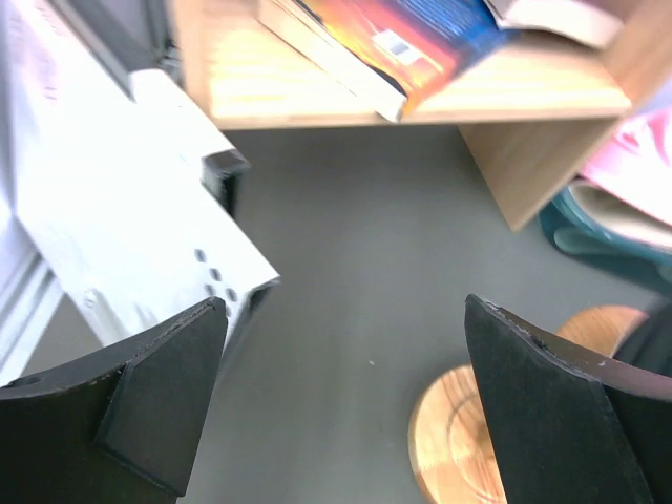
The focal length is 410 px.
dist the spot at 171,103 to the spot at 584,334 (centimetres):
27.5
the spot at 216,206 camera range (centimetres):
22.8
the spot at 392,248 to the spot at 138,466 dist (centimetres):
43.2
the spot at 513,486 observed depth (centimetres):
10.6
